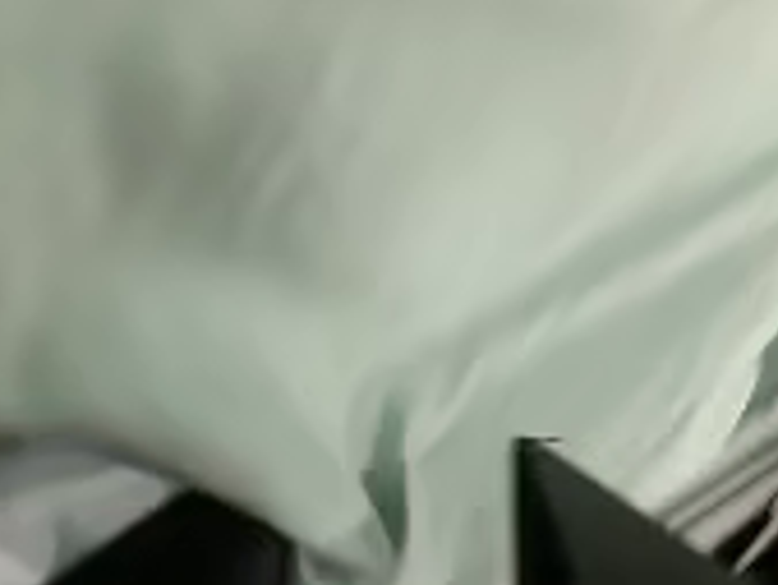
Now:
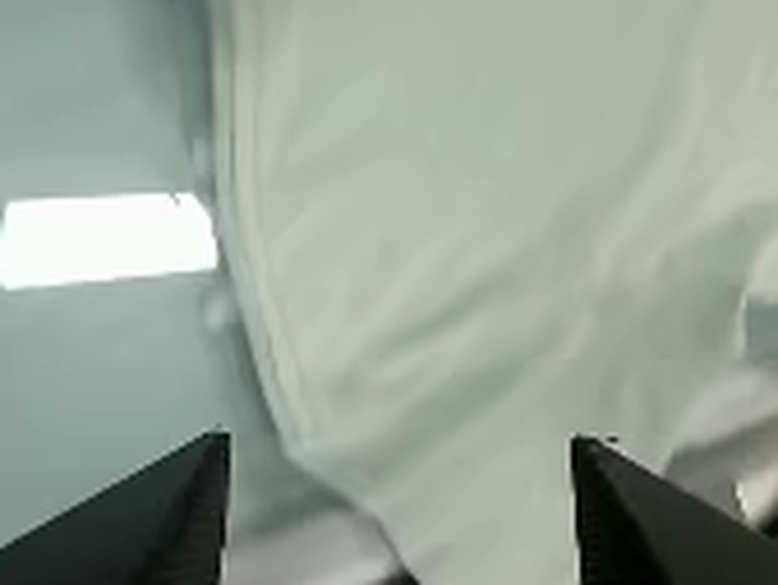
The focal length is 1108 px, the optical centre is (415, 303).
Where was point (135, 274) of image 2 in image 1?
out of view
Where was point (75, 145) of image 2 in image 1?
out of view
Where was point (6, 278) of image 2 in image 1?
out of view
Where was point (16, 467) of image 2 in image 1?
out of view
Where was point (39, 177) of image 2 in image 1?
out of view
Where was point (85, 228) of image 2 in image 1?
out of view
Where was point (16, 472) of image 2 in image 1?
out of view
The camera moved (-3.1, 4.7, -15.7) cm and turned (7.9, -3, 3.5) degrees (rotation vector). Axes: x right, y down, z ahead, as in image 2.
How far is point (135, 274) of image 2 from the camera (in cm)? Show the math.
In image 1: out of view, so can't triangulate
Depth ~ 24.4 cm
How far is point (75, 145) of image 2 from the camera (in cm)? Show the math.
In image 1: out of view, so can't triangulate
Depth ~ 21.7 cm
